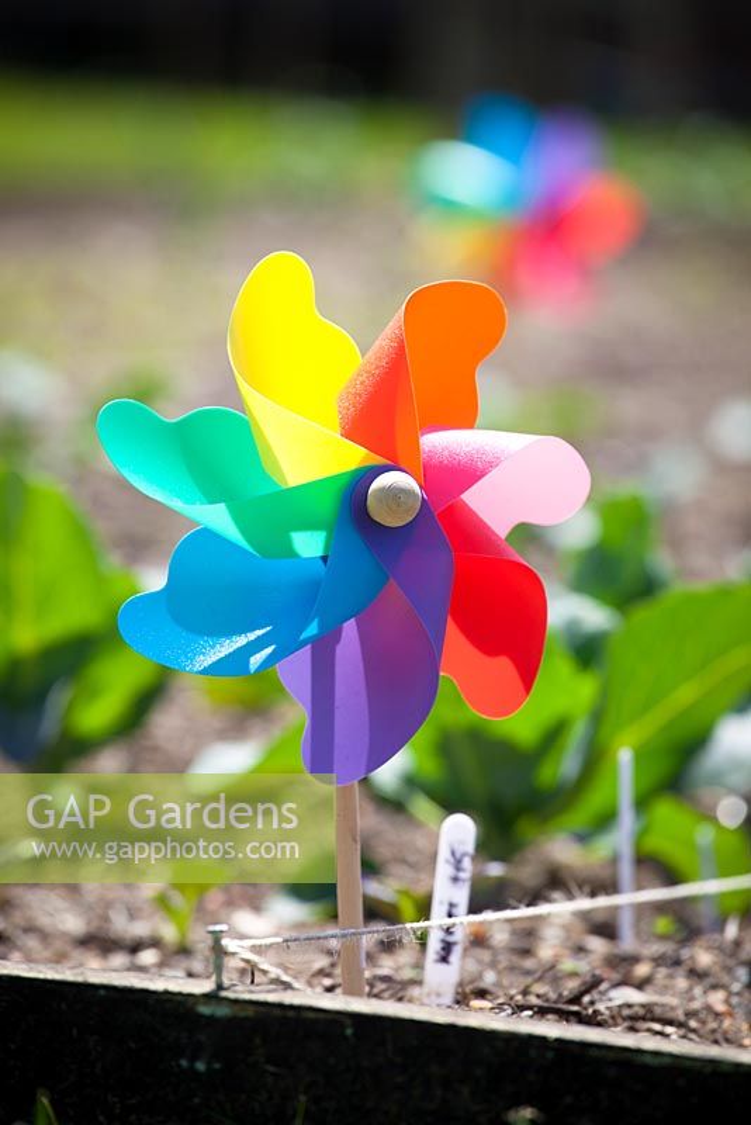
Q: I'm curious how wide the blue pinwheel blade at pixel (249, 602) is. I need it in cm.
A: approx. 5.3 cm
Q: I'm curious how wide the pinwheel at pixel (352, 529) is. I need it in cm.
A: approx. 19.8 cm
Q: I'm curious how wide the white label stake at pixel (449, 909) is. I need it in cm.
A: approx. 1.6 cm
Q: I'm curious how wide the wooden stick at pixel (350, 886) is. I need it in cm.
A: approx. 1.1 cm
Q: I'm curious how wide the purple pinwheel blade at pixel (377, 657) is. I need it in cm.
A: approx. 5.0 cm
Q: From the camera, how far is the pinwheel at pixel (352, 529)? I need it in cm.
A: approx. 103.5 cm
